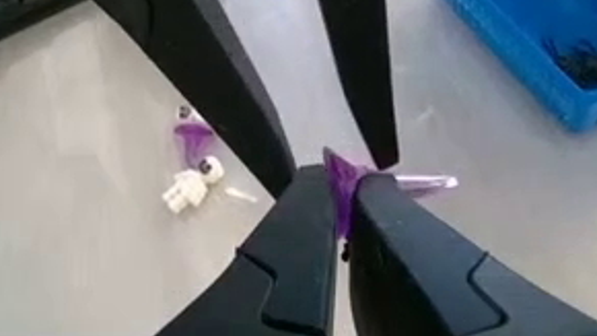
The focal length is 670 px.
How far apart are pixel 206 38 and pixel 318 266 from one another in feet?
0.156

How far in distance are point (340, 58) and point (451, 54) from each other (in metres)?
0.275

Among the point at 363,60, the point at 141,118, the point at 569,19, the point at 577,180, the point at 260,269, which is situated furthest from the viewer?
the point at 141,118

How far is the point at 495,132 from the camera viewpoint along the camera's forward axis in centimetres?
33.9

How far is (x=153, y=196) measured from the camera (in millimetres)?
371

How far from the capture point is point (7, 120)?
427 millimetres

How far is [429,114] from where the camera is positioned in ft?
1.160

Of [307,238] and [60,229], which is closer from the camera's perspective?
[307,238]

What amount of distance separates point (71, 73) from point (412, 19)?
0.731 ft

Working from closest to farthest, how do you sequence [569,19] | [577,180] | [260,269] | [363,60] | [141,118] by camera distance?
[260,269] → [363,60] → [577,180] → [569,19] → [141,118]

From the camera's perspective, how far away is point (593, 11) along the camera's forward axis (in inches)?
13.93

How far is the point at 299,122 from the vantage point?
1.214 ft

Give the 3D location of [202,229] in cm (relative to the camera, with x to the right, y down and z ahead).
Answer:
(-5.0, 3.1, 35.4)

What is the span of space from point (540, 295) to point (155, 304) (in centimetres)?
29.1

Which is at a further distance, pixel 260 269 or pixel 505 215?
pixel 505 215

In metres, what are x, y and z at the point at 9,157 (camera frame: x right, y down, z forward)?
(-0.179, -0.007, 0.412)

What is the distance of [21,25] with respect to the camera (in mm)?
465

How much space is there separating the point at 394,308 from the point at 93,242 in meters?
0.310

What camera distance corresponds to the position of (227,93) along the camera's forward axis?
0.360ft

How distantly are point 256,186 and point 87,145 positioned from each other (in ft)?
0.377

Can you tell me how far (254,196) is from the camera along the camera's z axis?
1.163 feet

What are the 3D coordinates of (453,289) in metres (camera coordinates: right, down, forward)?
(0.016, 0.012, 0.070)

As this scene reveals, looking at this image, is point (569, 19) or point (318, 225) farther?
point (569, 19)
